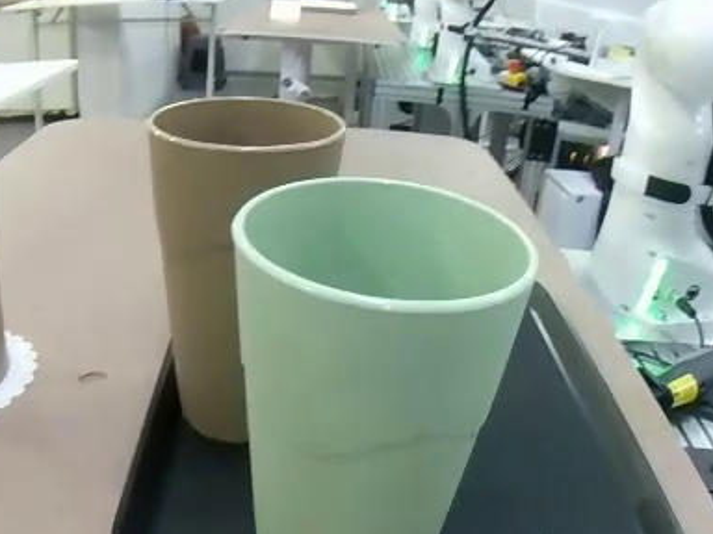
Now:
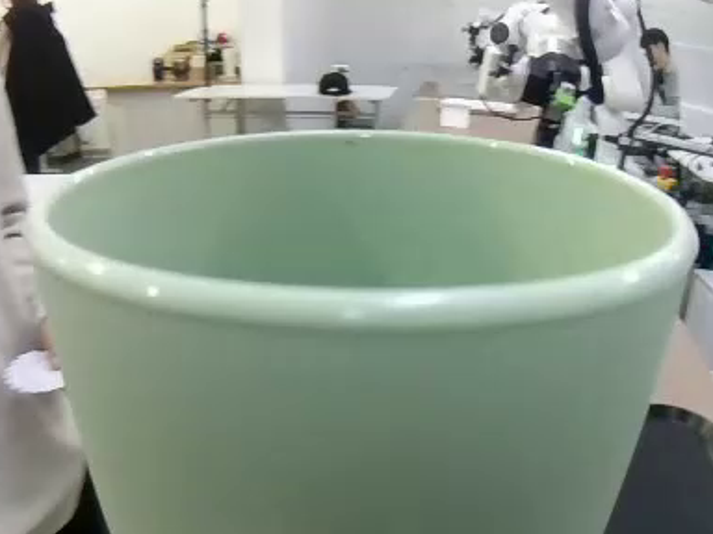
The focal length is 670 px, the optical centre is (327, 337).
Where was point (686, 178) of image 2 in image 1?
[537, 73]
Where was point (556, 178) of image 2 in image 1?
moved
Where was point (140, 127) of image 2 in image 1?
out of view
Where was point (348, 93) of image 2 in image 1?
out of view
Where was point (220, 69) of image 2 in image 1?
out of view
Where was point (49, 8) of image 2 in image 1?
out of view
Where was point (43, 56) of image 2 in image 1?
out of view
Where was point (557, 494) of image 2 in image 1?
on the gripper
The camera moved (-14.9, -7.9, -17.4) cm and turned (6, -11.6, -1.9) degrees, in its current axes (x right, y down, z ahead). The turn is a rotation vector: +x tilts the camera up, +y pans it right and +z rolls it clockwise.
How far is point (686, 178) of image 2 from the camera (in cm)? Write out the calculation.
In image 1: (537, 73)
Lens distortion: too large to triangulate
Depth ≈ 219.5 cm
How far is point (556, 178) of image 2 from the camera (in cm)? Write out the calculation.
In image 1: it moved, so can't triangulate
Depth ≈ 9.6 cm
